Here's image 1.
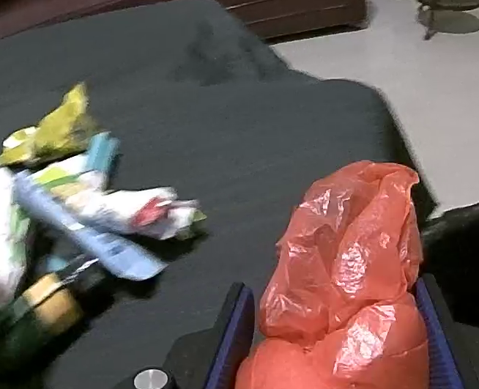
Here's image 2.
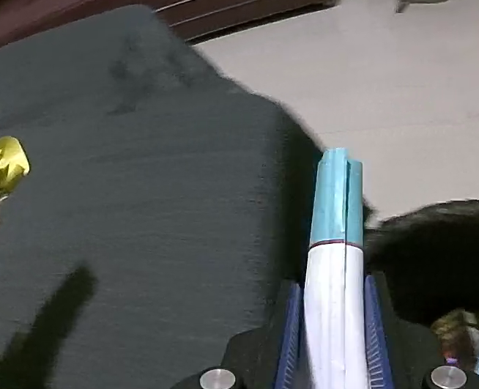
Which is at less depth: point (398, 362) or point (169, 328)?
point (398, 362)
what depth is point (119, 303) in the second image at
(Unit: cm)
19cm
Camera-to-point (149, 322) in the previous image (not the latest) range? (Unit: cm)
18cm
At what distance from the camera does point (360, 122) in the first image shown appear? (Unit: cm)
25cm
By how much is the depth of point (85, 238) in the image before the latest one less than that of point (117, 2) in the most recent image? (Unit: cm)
131cm
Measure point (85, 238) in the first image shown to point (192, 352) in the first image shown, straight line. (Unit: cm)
12cm
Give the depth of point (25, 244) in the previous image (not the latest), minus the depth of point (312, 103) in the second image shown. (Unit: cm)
-106cm
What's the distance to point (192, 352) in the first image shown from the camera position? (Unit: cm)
9cm
